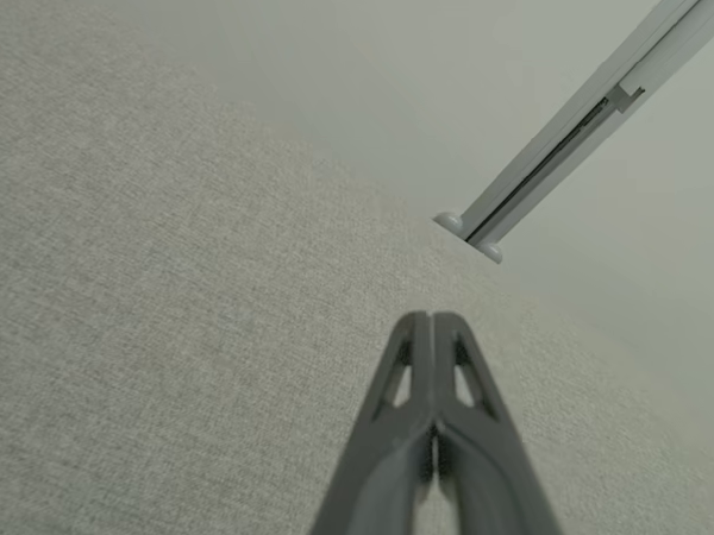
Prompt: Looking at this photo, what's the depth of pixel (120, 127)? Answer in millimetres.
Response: Roughly 282 mm

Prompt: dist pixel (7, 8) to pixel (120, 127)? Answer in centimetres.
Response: Roughly 9.0 cm

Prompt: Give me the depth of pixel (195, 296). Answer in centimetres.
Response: Roughly 23.0 cm

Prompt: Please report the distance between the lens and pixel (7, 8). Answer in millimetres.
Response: Roughly 306 mm

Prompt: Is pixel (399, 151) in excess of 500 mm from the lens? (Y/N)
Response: Y

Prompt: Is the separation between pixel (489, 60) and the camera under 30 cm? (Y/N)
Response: N

